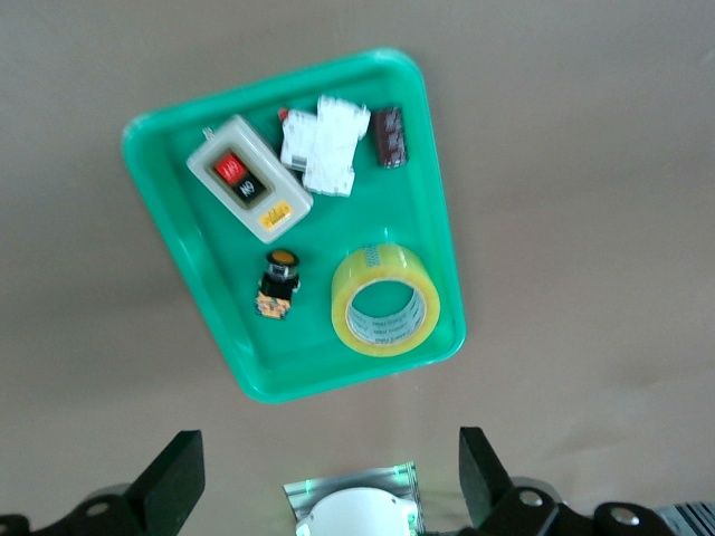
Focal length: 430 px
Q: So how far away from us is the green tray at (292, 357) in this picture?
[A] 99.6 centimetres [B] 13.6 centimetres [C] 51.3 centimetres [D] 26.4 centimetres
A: C
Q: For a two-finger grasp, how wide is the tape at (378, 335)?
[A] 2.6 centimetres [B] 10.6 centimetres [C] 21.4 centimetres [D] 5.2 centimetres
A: B
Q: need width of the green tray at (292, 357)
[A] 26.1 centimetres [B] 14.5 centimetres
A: A
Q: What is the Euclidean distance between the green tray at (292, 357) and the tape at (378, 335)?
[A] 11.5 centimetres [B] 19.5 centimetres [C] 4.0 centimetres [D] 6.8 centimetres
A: A
